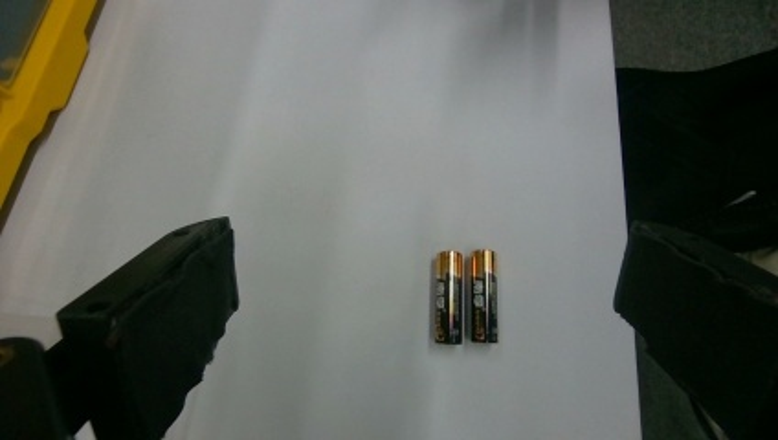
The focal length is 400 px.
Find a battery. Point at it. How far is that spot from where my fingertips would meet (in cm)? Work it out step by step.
Where the fingertips would meet: pixel (422, 246), depth ≈ 11.4 cm
Battery: pixel (450, 270), depth ≈ 21.6 cm
Ahead = object depth − fingertip depth = 21.6 − 11.4 = 10.2 cm
Right of the fingertips ≈ 2.4 cm
Down from the fingertips ≈ 2.0 cm
Total distance = √(ahead² + right² + down²) = √(10.2² + 2.4² + 2.0²) = 10.7 cm
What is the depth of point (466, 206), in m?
0.239
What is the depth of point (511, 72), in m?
0.268
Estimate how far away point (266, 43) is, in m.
0.282
